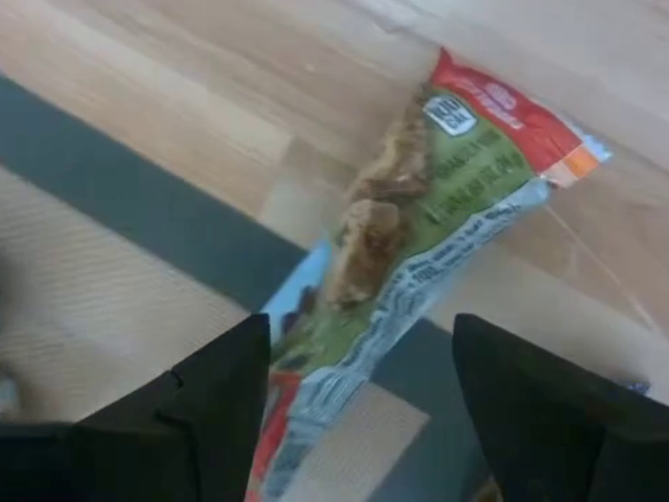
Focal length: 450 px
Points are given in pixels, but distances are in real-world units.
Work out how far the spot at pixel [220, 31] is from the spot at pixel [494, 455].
Looks like 4.7 inches.
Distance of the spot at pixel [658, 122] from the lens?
Depth: 4.4 inches.
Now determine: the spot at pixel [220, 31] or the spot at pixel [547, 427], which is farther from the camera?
The spot at pixel [220, 31] is further away.
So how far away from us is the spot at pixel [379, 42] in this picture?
It's about 4.5 inches away.
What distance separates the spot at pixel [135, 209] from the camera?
The camera is 5.2 inches from the spot at pixel [135, 209].
